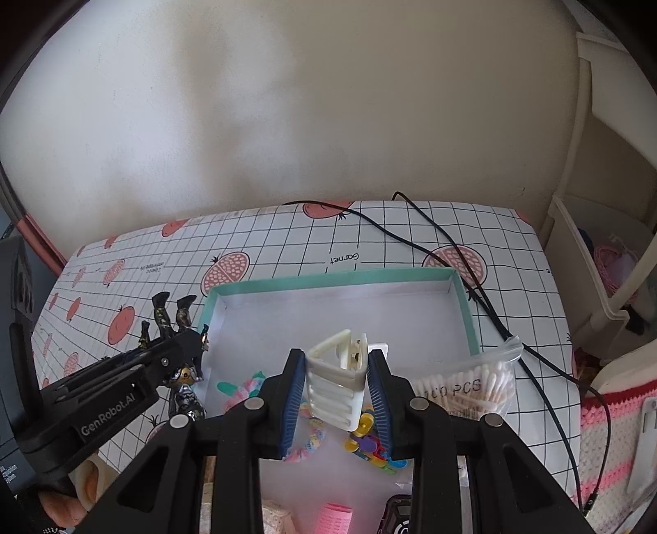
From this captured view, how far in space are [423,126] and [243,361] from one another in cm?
34.6

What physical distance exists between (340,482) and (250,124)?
430mm

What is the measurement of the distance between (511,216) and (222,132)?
1.416 ft

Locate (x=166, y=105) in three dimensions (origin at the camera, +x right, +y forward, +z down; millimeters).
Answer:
(-274, 261, -302)

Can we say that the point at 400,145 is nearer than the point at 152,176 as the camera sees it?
Yes

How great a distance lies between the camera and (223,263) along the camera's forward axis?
0.291 meters

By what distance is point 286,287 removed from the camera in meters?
0.225

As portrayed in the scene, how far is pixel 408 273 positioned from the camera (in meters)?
0.203

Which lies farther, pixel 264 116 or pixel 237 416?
pixel 264 116

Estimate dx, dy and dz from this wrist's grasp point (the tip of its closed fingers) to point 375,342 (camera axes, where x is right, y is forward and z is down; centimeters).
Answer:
(3.2, 6.8, 0.6)

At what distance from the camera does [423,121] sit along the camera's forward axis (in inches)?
10.24

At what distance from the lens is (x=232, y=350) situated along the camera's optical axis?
21.7 centimetres

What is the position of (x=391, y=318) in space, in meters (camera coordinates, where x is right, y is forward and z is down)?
(0.048, 0.206, 0.024)

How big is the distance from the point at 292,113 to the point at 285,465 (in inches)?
15.51

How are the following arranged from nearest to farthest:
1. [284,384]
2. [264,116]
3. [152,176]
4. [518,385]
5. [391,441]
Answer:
[391,441] → [284,384] → [518,385] → [264,116] → [152,176]

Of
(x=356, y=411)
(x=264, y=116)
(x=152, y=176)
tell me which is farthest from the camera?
(x=152, y=176)

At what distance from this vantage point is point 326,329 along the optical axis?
0.695ft

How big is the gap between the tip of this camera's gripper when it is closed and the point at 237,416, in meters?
0.069

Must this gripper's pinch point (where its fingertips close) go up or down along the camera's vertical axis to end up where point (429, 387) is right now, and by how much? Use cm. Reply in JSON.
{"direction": "down", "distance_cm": 2.5}

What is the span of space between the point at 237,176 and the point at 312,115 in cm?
17.2

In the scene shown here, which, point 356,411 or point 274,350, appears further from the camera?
point 274,350

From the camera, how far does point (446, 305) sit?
0.661ft

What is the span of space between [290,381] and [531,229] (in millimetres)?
320

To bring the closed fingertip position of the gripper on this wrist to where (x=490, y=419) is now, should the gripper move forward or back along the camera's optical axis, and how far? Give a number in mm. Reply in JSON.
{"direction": "back", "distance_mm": 67}

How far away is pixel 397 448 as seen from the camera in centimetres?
6.2

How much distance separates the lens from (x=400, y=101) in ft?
0.805

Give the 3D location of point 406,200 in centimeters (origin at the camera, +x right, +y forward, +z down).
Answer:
(9.3, 29.7, -11.3)
